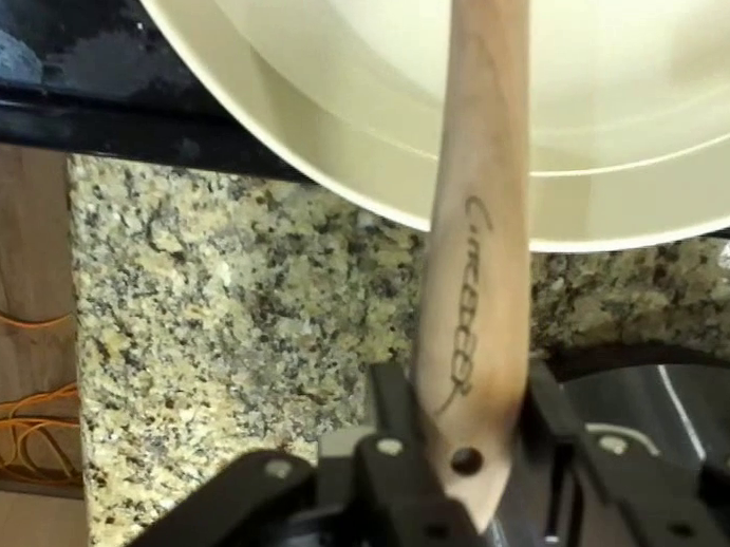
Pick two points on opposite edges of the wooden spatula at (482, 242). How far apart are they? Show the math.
Actual size ≈ 2.0 cm
Opposite edges: (428, 237), (527, 247)
Size in the image = √((527 - 428)² + (247 - 237)²) = 100 px
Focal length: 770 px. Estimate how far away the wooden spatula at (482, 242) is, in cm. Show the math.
Distance from the camera = focal length × actual size / size in the image = 770 × 2.0 / 100 = 15.4 cm
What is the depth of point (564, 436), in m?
0.135
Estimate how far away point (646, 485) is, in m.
0.113
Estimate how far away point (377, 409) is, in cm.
14.9
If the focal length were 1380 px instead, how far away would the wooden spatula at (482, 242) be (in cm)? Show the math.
Distance from the camera = focal length × actual size / size in the image = 1380 × 2.0 / 100 = 27.6 cm
